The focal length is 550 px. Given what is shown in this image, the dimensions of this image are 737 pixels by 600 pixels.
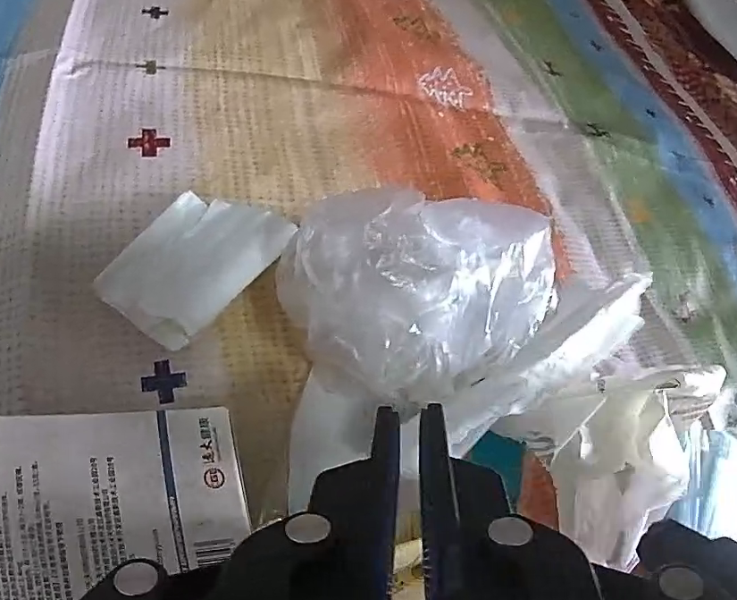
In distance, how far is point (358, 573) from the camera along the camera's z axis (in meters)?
0.072

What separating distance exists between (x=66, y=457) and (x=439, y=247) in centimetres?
12.5

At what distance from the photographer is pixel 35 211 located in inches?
7.80

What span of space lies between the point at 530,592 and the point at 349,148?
0.256 m

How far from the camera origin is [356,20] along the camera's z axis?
35.6 cm

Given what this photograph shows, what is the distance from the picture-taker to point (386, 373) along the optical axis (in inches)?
6.20

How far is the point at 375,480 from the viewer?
9.2cm

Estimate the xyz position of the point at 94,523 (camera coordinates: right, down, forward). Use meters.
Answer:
(-0.079, 0.063, 0.133)

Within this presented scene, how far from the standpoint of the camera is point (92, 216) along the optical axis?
0.683 feet

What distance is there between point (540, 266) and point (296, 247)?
0.245 ft

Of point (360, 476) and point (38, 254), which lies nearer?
point (360, 476)

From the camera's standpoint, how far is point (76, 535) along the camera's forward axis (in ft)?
0.422

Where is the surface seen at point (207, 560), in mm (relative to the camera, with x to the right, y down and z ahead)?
(-47, 74, 139)

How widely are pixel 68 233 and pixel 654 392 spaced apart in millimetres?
232

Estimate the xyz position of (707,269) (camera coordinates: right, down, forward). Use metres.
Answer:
(0.269, -0.024, 0.375)

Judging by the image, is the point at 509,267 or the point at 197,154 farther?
the point at 197,154

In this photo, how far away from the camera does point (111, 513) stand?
0.446 feet

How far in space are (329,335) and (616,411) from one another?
0.099 meters

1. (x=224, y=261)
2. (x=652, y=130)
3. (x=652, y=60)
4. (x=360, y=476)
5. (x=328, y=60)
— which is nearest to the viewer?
(x=360, y=476)

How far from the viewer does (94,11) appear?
26.8 centimetres

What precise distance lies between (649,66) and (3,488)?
745 millimetres

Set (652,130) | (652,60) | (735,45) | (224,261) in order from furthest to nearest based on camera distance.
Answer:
(735,45)
(652,60)
(652,130)
(224,261)

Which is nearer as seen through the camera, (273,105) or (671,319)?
(273,105)
